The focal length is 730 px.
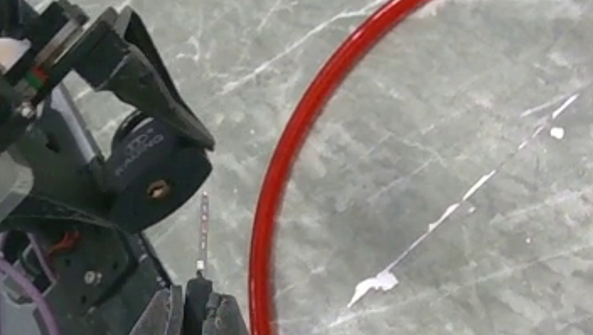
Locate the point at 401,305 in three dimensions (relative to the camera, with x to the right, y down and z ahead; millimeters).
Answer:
(61, 82, 433)

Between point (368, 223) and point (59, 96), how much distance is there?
348 mm

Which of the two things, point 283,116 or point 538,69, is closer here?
point 538,69

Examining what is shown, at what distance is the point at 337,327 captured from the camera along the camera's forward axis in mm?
450

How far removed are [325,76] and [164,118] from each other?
18.6 cm

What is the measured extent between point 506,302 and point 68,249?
0.35m

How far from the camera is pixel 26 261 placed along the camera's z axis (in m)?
0.61

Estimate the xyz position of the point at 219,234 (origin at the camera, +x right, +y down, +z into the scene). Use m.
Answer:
(-0.056, 0.049, 0.521)

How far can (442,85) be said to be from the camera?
0.46 meters

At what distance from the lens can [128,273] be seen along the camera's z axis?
55.4 cm

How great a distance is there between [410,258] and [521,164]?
0.08 m

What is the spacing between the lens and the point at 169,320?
118mm

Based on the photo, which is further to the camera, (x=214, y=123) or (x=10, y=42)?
(x=214, y=123)

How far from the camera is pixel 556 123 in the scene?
41.5 cm

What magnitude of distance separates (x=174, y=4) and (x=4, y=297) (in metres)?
0.30

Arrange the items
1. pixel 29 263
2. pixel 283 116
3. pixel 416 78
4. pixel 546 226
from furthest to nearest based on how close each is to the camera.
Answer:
pixel 29 263
pixel 283 116
pixel 416 78
pixel 546 226

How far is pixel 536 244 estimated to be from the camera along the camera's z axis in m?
0.40

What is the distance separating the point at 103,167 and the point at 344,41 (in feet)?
0.65

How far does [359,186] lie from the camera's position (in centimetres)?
47.1

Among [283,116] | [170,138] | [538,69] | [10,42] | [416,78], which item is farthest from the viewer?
[283,116]

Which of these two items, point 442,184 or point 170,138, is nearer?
point 170,138

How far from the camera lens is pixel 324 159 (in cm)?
49.2

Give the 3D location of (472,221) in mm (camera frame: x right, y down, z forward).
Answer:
(99, 31, 425)
